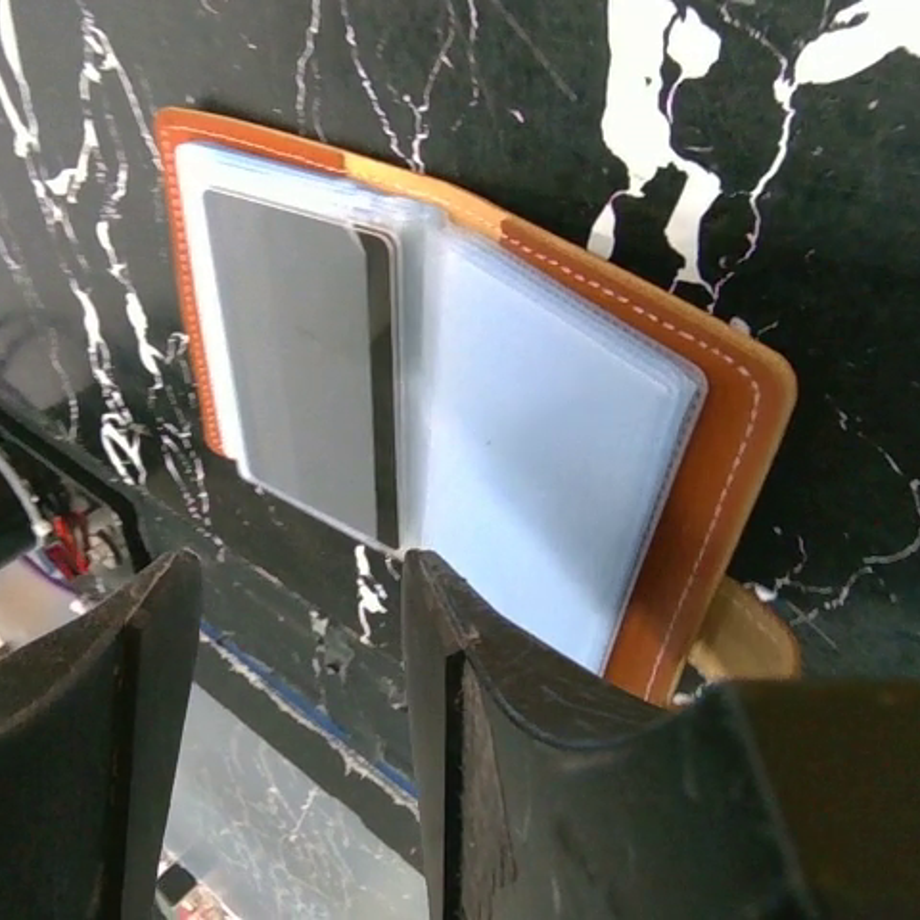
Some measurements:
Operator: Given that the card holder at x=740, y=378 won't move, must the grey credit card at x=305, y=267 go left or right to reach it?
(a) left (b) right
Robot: (b)
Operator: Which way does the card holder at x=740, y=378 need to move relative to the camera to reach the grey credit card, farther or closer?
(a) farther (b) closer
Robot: (a)
